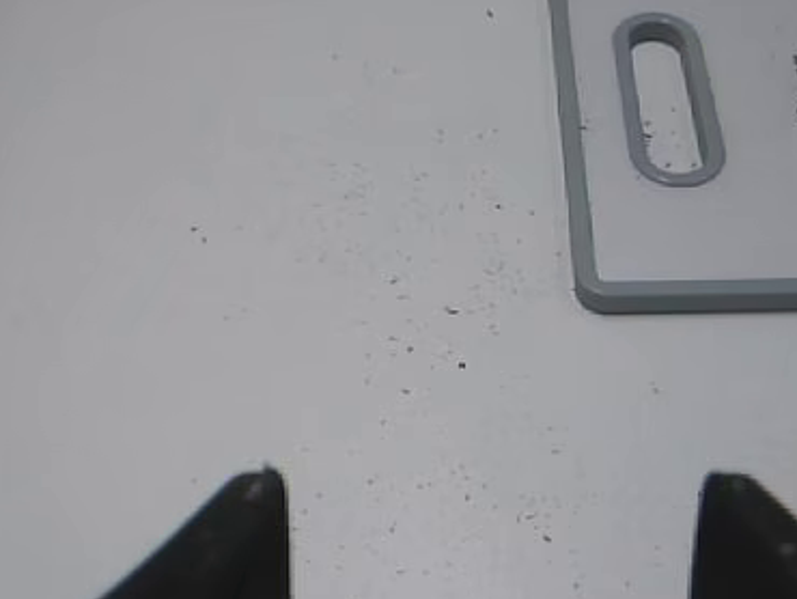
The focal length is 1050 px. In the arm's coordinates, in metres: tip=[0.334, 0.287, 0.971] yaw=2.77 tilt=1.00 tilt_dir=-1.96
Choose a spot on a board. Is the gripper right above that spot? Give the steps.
Board: at (726, 248)
Where the gripper would land: below the image
Gap right in the image ≈ 0.104 m
Gap up in the image ≈ 0.210 m
Image right, in the arm's axes = (cos(yaw), sin(yaw)) = (cos(2.77), sin(2.77)) = (-0.932, 0.363)
Image up, in the arm's axes = (-sin(yaw), cos(yaw)) = (-0.363, -0.932)
Move = gap right × image right + gap up × image up = 0.104 × (-0.932, 0.363) + 0.210 × (-0.363, -0.932) = (-0.173, -0.158) m
New position = tip + move = (0.334, 0.287) + (-0.173, -0.158) = (0.161, 0.129) m
Distance to move = √((-0.173)² + (-0.158)²) = 0.234 m
Lined up (within 0.02 m)? 0.234 ≥ 0.02, so no
